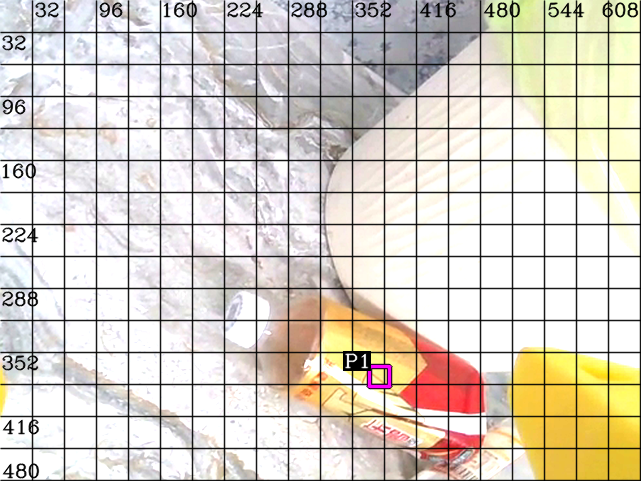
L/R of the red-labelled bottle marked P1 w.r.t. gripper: right
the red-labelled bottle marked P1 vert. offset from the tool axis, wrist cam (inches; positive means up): -6
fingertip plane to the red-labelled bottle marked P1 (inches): 6
